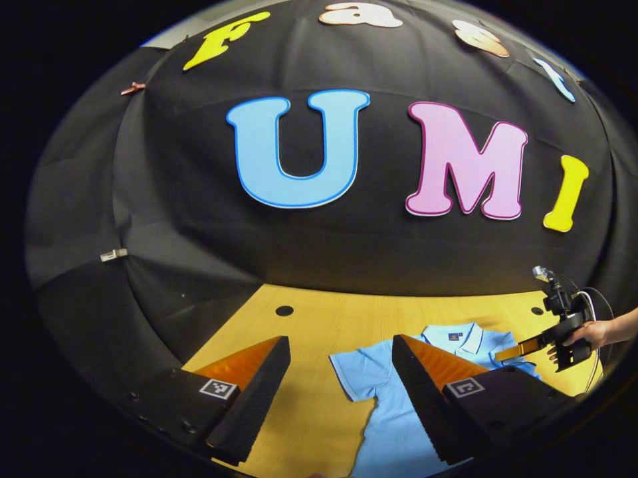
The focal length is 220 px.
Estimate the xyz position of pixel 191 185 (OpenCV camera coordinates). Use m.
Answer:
(-0.362, -0.169, 0.502)

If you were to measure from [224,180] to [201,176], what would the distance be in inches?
3.24

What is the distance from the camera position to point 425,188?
1.350ft

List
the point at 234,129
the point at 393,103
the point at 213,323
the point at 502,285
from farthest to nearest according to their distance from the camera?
1. the point at 213,323
2. the point at 502,285
3. the point at 234,129
4. the point at 393,103

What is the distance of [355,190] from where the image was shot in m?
0.445

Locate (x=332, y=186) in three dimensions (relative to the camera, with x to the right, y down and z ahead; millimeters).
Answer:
(28, -128, 446)

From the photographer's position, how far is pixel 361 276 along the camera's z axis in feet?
1.884

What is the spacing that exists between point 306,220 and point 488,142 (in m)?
0.499

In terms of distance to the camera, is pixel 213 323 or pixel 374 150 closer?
pixel 374 150

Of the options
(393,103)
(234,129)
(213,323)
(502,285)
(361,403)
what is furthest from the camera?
(213,323)

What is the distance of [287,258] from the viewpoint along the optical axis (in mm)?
576

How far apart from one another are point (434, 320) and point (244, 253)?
1.915ft

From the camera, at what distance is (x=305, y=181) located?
451 mm

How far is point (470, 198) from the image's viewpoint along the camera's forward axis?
395 mm

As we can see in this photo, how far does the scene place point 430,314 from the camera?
0.518m

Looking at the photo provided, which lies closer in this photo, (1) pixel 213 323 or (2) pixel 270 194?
(2) pixel 270 194

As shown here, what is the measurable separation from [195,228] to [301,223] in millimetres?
332

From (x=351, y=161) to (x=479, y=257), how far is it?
17.80 inches

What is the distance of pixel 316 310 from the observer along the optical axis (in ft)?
1.933

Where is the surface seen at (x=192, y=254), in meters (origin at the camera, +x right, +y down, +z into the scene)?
(-0.406, 0.053, 0.591)

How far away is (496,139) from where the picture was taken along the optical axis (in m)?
0.315

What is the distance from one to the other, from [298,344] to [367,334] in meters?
0.173

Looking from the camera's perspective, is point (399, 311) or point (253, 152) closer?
point (253, 152)
